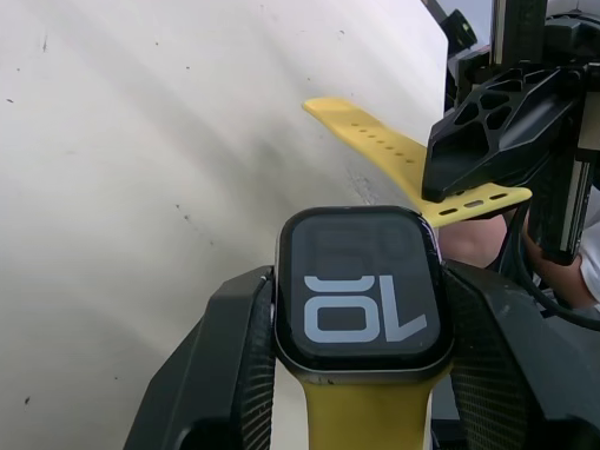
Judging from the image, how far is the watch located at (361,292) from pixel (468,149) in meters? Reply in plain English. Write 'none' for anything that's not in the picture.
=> Approximately 0.063 m.
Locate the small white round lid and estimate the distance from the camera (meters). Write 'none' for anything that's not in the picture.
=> none
